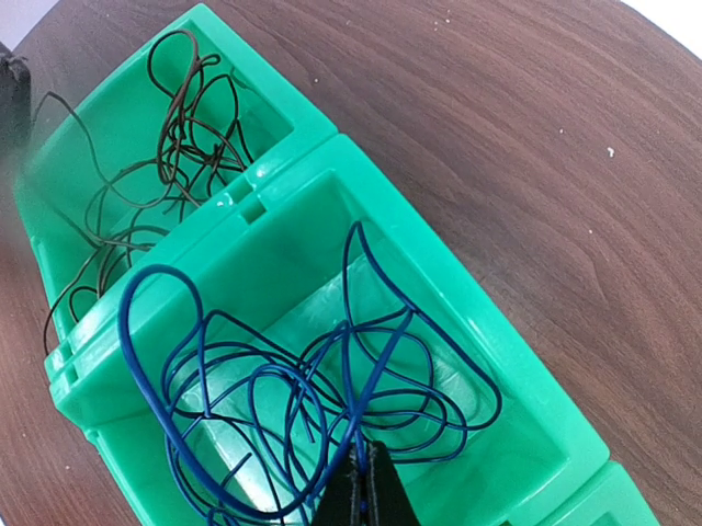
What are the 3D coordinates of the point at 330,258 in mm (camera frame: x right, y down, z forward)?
(-10, -1, 152)

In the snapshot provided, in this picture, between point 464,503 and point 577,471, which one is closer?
point 577,471

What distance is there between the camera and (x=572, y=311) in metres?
0.156

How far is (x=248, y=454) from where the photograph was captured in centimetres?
15.9

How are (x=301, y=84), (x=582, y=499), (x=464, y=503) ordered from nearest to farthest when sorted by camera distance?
(x=582, y=499) → (x=464, y=503) → (x=301, y=84)

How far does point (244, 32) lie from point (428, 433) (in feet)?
0.956

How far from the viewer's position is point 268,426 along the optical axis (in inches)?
6.38

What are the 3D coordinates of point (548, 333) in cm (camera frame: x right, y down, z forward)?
(9.0, 3.4, 15.6)

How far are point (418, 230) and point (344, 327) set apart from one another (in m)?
0.085

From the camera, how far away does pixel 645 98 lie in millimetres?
176

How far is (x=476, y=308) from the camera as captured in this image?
3.42 inches

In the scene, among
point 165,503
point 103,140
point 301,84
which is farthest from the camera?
point 301,84

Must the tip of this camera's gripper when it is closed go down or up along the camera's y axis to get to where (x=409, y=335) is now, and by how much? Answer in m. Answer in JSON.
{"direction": "up", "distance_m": 0.021}

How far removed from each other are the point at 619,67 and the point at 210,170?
275 mm

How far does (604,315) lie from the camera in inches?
6.02

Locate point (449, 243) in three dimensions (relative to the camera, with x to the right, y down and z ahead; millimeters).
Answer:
(44, -8, 174)

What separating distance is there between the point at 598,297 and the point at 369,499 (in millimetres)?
150

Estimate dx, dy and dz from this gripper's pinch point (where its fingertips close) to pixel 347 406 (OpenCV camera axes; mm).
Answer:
(-6, 10, 65)

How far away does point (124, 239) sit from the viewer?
0.666 feet

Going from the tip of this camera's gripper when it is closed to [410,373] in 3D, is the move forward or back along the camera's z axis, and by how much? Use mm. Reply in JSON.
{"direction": "forward", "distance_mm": 67}

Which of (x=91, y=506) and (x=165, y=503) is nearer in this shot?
(x=165, y=503)

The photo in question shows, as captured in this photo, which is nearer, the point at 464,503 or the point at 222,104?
the point at 464,503

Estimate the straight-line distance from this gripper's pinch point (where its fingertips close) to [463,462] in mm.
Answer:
62

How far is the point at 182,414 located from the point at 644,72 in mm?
357

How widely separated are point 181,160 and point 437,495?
0.725 feet

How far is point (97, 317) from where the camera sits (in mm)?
104

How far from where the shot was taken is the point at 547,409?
0.256 ft
